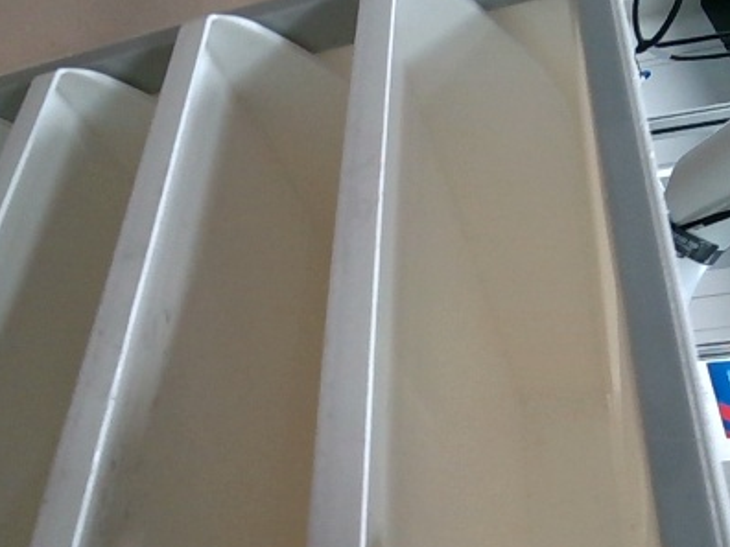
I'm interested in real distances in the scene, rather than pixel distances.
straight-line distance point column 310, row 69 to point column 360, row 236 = 10.6 cm
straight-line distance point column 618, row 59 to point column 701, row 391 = 10.2 cm
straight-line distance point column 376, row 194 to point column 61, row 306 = 12.1 cm
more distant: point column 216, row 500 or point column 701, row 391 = point column 216, row 500
